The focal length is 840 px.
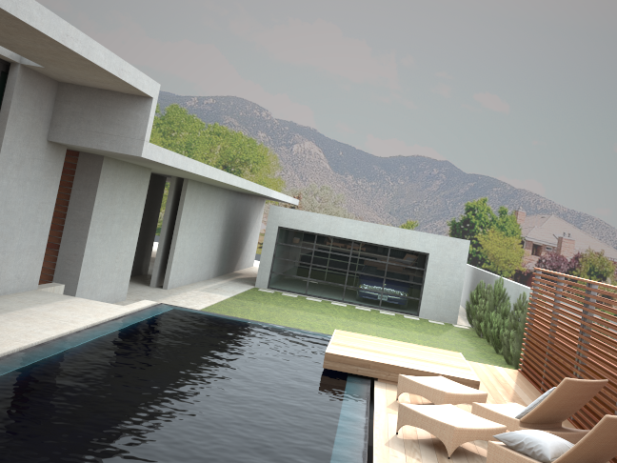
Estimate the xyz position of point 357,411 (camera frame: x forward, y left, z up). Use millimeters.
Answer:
(9084, -520, -1871)

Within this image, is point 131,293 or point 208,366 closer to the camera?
point 208,366

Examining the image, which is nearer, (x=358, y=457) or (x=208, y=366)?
(x=358, y=457)

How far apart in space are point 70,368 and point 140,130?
500 cm

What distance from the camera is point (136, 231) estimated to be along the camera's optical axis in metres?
18.8

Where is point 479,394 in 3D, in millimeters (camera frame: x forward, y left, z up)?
(9703, -1935, -1832)

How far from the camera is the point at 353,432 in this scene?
8.14 metres

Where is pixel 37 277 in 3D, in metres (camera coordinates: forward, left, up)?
(13.75, 4.32, -0.72)

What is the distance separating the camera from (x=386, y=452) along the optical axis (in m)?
7.61

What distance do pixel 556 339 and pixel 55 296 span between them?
761 cm

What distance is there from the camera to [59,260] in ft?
51.6

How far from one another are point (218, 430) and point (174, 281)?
16.3 m

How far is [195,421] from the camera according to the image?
7531 mm

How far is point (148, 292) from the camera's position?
69.5ft

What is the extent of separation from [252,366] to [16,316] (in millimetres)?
3131

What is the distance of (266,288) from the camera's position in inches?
1123

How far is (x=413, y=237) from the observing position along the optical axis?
28.1 meters

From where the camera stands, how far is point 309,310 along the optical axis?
79.6 feet

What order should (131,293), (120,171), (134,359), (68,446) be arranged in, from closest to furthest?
1. (68,446)
2. (134,359)
3. (120,171)
4. (131,293)

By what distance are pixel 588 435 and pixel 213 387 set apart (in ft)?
13.0

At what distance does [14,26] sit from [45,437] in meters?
4.25

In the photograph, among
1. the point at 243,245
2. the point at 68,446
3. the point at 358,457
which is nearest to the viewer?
the point at 68,446

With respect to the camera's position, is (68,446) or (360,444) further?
(360,444)
